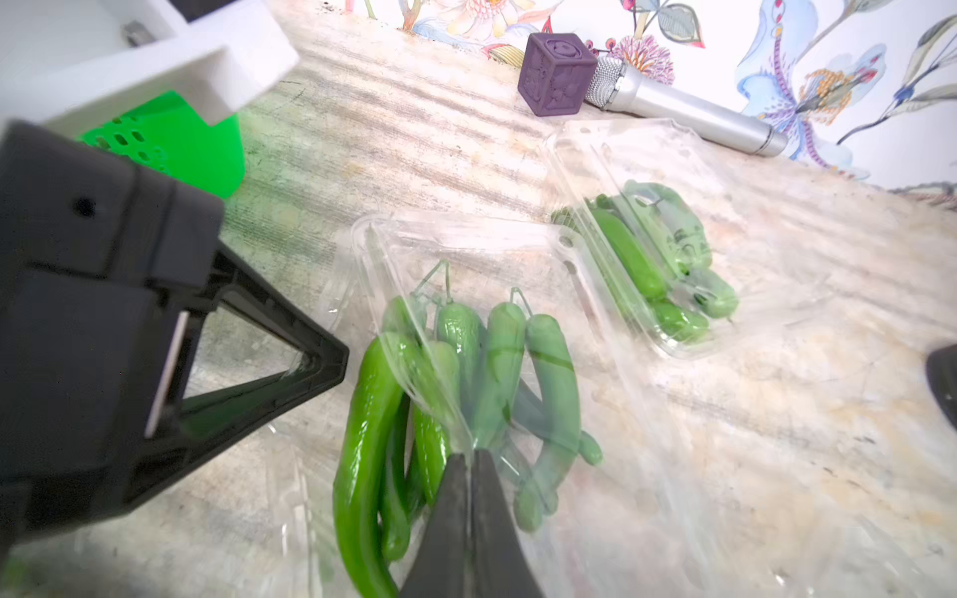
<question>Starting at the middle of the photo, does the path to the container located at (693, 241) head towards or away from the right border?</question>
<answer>towards</answer>
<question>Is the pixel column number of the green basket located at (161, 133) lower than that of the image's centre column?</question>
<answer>yes</answer>
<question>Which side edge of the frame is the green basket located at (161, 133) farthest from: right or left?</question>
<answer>right</answer>
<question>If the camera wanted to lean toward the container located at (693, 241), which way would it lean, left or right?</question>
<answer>right</answer>
